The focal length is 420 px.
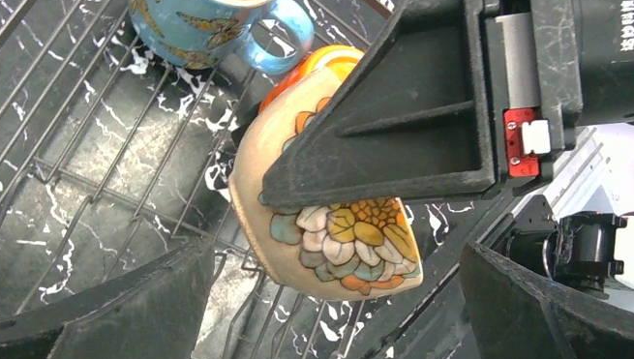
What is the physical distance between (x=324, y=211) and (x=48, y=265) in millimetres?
250

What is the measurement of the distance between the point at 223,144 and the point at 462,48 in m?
0.273

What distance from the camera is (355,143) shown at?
146 millimetres

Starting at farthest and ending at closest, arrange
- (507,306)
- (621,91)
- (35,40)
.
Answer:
(35,40), (621,91), (507,306)

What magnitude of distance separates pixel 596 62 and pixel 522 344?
3.35 inches

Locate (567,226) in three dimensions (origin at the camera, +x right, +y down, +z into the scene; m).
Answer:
(0.274, 0.052, 0.436)

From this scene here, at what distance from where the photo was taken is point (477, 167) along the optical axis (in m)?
0.124

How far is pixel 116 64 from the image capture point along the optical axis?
13.64 inches

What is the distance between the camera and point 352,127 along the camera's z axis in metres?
0.147

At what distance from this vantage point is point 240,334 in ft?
1.184

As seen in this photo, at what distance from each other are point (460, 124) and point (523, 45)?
2.9cm

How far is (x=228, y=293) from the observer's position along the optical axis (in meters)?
0.362

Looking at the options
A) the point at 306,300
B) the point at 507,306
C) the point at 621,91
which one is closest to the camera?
the point at 507,306

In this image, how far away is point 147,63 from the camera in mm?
358

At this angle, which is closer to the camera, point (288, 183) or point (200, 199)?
point (288, 183)

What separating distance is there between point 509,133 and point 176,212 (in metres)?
0.293

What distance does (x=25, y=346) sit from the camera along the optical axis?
2.46 inches

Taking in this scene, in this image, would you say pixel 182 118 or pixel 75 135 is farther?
pixel 182 118

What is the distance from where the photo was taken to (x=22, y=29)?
321 mm

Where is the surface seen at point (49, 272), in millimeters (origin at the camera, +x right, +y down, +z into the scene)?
(-191, 67, 306)

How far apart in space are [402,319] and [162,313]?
0.382 metres

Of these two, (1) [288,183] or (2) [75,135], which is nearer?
(1) [288,183]

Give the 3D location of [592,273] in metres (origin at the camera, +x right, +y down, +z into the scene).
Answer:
(0.277, 0.094, 0.397)
